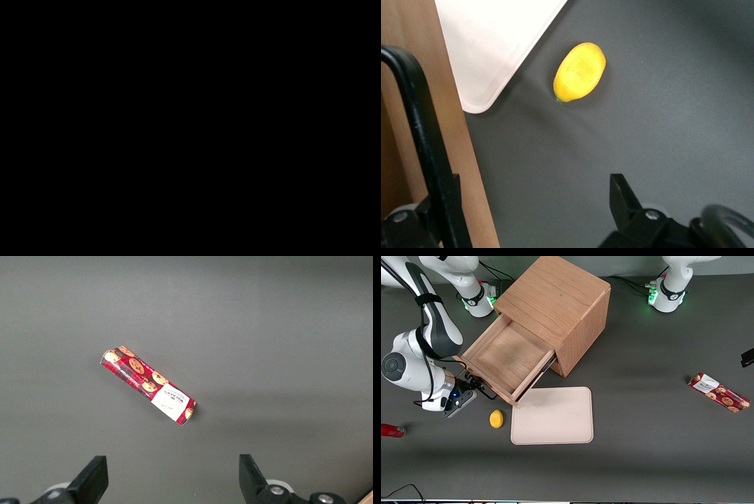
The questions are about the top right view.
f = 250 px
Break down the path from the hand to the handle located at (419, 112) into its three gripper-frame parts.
Left 4.6 cm, up 5.0 cm, back 4.1 cm
